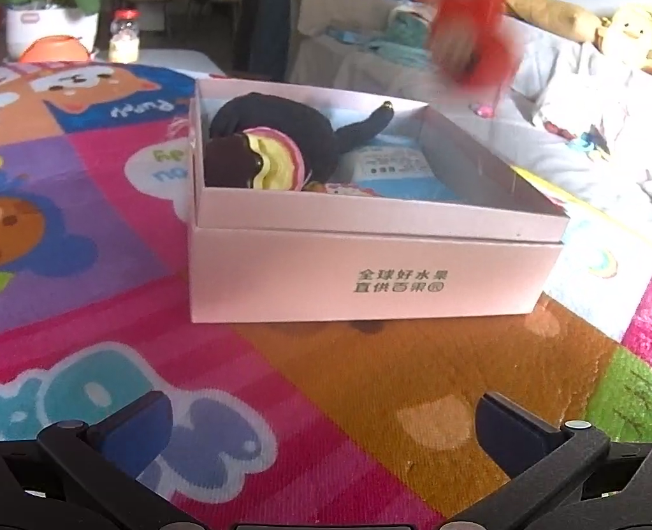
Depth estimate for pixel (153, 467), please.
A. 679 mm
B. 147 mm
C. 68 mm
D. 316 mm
B. 147 mm
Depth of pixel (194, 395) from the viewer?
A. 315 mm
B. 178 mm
B. 178 mm
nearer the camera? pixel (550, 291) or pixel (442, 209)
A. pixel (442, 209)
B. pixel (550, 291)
A. pixel (442, 209)
